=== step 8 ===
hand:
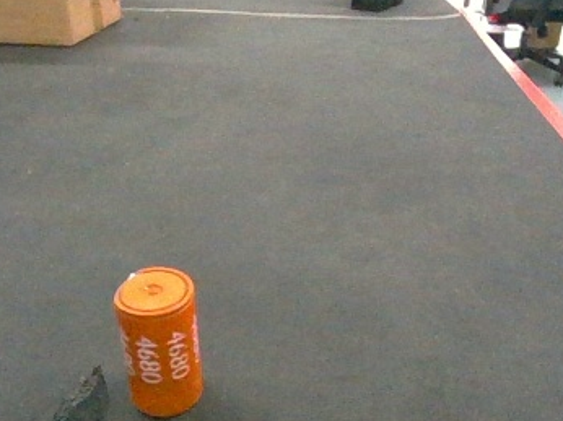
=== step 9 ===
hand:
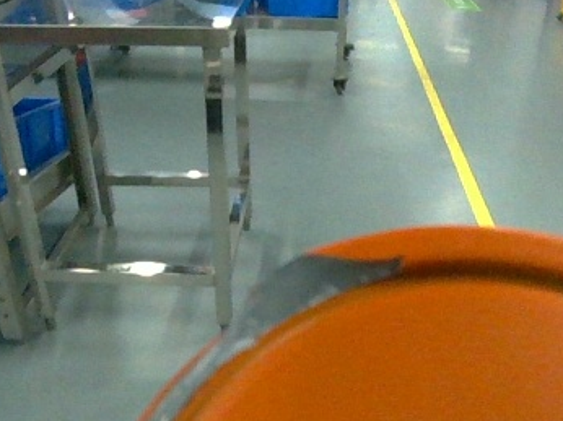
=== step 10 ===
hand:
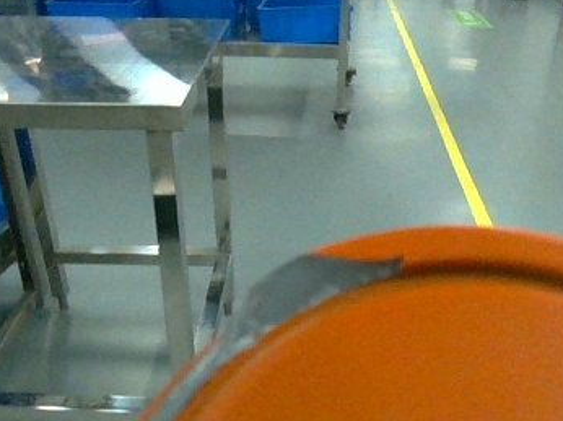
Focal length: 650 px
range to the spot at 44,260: 174.8 centimetres.
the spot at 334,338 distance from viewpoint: 10.8 centimetres.
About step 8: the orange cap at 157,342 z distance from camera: 35.7 centimetres.
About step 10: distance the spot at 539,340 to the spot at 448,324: 1.5 centimetres.
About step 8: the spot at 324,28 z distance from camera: 137.3 centimetres.
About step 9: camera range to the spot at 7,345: 168.8 centimetres.
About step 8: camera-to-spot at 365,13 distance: 152.2 centimetres.
